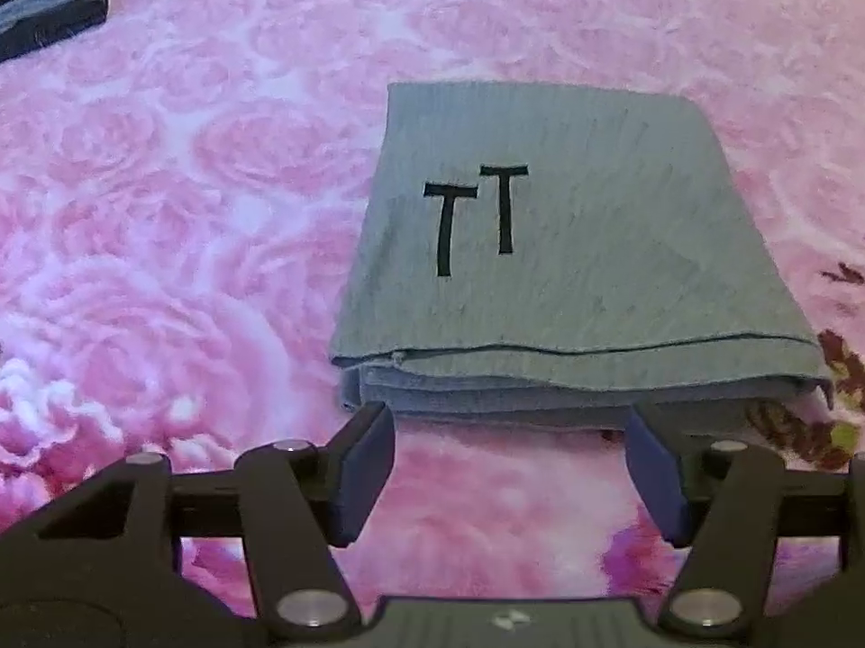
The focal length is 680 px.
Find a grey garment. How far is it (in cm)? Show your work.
Location: (597, 280)
Endpoints: (358, 244), (774, 269)
Apparent size = sqrt((774 - 358)**2 + (269 - 244)**2) = 417 px
Real size ~ 21.1 cm
Depth = focal length * real size / apparent size = 680 * 21.1 / 417 = 34.4 cm
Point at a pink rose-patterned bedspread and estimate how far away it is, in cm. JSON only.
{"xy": [77, 256], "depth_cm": 32.2}
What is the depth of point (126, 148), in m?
0.406
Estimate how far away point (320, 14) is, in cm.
58.3
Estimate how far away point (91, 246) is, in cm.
32.8
